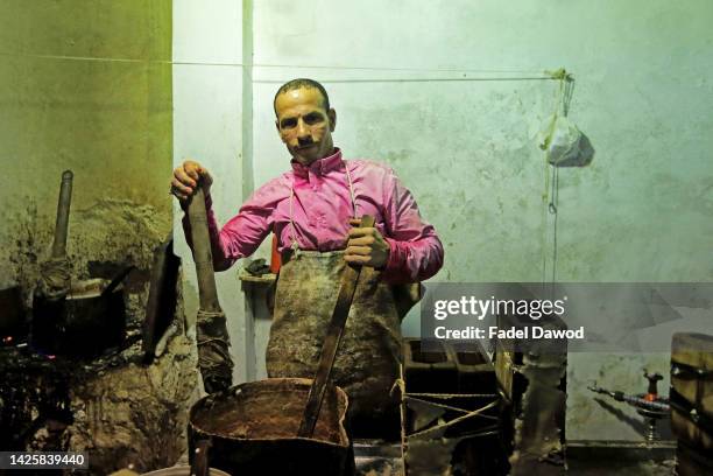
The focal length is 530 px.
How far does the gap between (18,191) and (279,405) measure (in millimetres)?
922

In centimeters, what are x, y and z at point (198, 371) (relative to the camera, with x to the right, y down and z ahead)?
(-48, 40, 159)

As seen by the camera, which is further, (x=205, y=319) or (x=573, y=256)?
(x=573, y=256)

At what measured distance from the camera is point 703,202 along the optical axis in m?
1.42

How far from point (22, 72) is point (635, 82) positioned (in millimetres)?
1615

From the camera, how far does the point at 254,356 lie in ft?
5.18

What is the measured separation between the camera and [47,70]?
1.40 m

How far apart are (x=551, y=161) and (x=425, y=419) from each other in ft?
2.54

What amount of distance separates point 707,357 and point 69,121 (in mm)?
1654

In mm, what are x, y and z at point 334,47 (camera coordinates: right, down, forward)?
(-58, -512, 1419)

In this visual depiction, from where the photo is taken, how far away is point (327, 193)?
4.36ft

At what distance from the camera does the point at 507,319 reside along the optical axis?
132cm

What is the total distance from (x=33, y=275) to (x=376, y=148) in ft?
3.32

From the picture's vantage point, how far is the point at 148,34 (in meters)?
1.45

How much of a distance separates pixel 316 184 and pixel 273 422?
576mm

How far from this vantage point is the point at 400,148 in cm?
146

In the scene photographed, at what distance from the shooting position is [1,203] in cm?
141

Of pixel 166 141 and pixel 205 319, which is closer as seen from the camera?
pixel 205 319

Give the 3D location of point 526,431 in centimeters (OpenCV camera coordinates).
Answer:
(37, 42, 116)

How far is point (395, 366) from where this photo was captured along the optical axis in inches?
53.1
